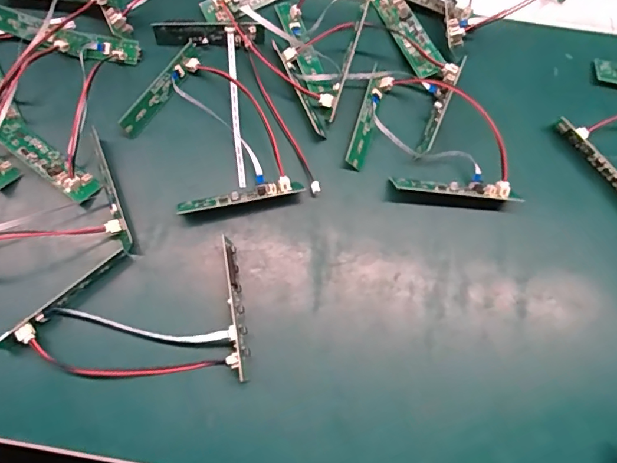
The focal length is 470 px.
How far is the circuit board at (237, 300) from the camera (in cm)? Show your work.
Edge pixels: (233, 245), (238, 379)
Actual span ≈ 8.1 cm
Span in the image = sqrt((238 - 233)^2 + (379 - 245)^2) = 134 px
Distance from the camera = focal length * actual span / span in the image = 470 * 8.1 / 134 = 28.4 cm
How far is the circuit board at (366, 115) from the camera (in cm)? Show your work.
Edge pixels: (381, 73), (351, 169)
Actual span ≈ 7.2 cm
Span in the image = sqrt((381 - 351)^2 + (169 - 73)^2) = 101 px
Distance from the camera = focal length * actual span / span in the image = 470 * 7.2 / 101 = 33.5 cm
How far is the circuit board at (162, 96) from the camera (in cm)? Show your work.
Edge pixels: (196, 50), (123, 133)
Actual span ≈ 8.0 cm
Span in the image = sqrt((196 - 123)^2 + (133 - 50)^2) = 111 px
Distance from the camera = focal length * actual span / span in the image = 470 * 8.0 / 111 = 33.9 cm
